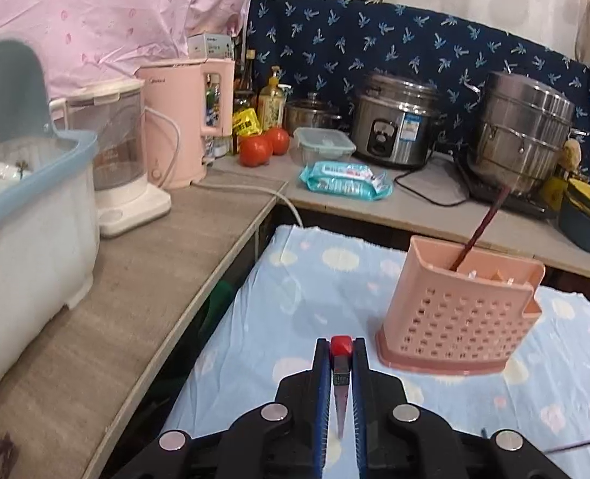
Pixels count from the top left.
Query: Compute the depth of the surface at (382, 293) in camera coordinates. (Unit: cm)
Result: 47.1
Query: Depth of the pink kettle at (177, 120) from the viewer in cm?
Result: 55.4
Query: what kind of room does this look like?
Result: a kitchen
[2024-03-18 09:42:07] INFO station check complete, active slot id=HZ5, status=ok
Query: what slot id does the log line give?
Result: it's HZ5
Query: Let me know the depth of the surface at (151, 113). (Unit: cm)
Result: 52.5
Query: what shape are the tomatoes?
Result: round
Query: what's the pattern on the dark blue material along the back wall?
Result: it has small light blue plant-like sprigs scattered all over it.
